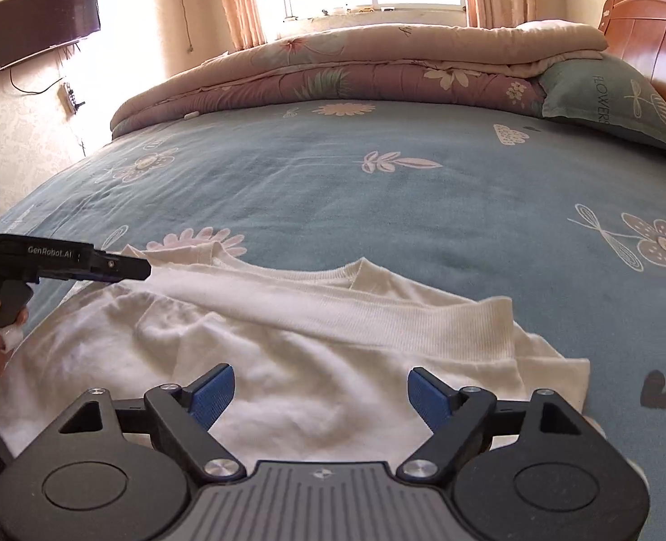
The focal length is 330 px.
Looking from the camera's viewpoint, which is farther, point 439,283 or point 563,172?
point 563,172

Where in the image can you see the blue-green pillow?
[613, 105]

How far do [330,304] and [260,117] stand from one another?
72.0cm

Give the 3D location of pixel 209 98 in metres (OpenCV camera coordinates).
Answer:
(-0.417, -0.604, 0.998)

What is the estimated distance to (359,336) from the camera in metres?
0.202

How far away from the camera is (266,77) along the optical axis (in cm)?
92.2

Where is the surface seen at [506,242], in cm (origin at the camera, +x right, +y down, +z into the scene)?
(16.2, -2.8, 28.6)

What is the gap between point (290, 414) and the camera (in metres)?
0.167

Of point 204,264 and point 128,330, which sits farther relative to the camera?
point 204,264

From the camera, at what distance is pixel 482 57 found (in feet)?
2.276

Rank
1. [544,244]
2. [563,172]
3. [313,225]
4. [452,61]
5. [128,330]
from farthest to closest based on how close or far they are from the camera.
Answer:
[452,61], [563,172], [313,225], [544,244], [128,330]

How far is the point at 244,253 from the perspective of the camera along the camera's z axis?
31.9cm

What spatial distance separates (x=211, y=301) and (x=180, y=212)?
236 millimetres

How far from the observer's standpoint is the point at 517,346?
18.1 cm

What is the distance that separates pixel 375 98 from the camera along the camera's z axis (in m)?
0.836

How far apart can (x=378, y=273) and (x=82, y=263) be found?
21.9cm

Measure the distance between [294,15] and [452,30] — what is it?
2.113m

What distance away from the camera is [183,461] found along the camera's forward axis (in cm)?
5.7
